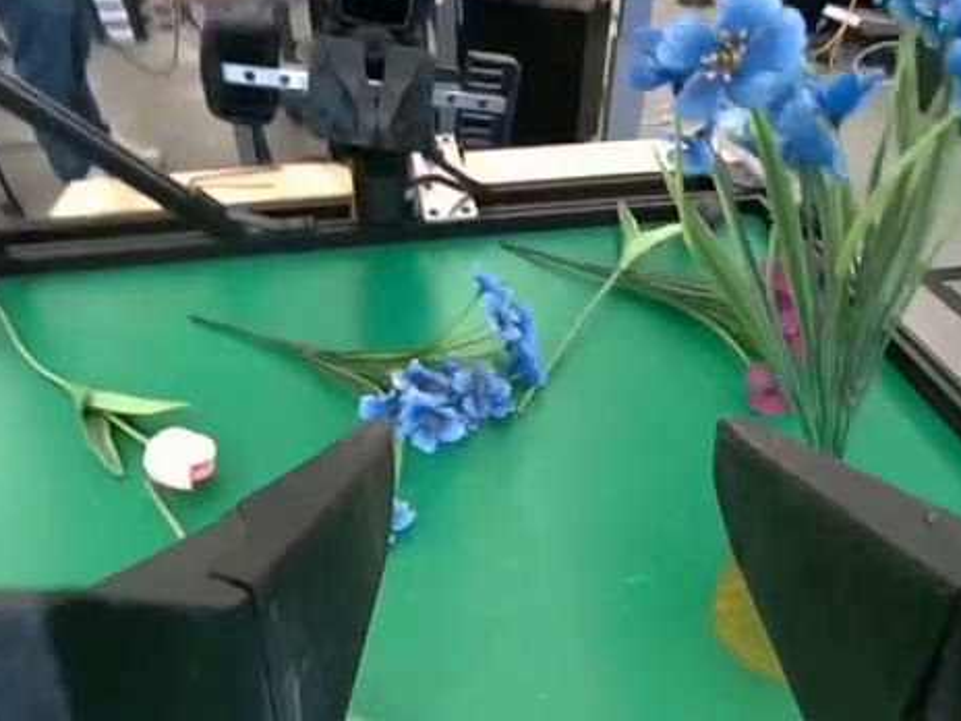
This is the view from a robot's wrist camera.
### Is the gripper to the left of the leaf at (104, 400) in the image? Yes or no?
no

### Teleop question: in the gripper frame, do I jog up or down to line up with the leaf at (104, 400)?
down

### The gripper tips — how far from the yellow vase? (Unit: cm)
27.0

